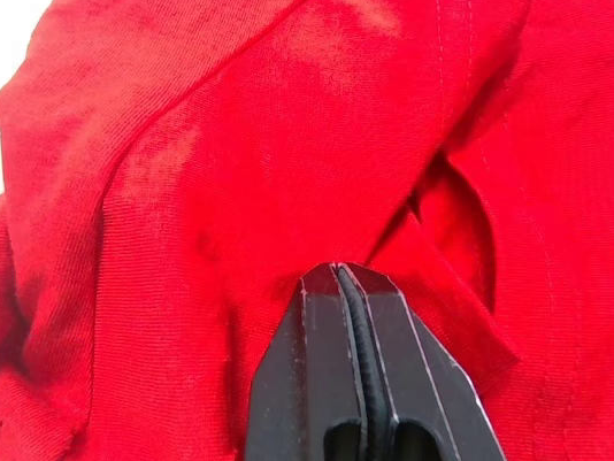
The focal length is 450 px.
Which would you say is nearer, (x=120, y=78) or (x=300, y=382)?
(x=300, y=382)

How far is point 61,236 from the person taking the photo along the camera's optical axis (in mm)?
81

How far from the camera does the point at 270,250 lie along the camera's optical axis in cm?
9.7

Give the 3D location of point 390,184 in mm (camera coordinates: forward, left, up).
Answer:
(99, -18, 10)

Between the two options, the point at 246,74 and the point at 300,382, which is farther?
the point at 246,74

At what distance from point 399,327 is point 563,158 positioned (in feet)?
0.224

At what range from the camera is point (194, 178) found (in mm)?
91

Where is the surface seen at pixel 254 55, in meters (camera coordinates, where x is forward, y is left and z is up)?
(0.105, 0.012, 0.040)

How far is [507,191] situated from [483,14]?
0.039 m

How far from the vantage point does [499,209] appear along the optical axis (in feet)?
0.336

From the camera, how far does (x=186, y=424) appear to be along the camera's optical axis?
0.255 feet

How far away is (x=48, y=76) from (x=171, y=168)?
42 mm

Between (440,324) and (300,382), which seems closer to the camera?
(300,382)

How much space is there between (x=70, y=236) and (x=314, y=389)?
5.3 centimetres

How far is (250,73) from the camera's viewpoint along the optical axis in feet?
0.342

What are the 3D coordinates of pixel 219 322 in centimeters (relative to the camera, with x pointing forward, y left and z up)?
(8.8, 1.7, -1.8)

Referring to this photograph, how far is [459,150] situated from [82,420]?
10.0cm

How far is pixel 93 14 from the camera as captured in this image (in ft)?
0.356

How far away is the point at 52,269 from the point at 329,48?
0.248ft

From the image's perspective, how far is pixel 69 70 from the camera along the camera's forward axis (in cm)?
10.2

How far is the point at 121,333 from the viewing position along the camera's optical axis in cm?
8.3
